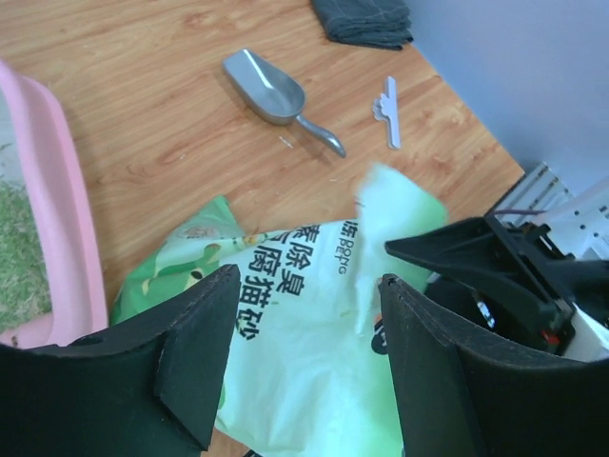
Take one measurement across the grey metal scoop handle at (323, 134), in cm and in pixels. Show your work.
True size ≈ 9.2 cm
Endpoints: (298, 115), (345, 152)
Size in the image = sqrt((345 - 298)^2 + (152 - 115)^2) = 60 px
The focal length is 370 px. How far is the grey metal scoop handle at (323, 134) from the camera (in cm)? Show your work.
Depth = focal length * true size / size in the image = 370 * 9.2 / 60 = 56.7 cm
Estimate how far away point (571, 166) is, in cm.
70.4
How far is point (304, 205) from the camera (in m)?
0.550
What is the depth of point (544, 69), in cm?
63.5
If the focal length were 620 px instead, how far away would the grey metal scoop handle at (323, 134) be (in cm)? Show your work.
Depth = focal length * true size / size in the image = 620 * 9.2 / 60 = 95.1 cm
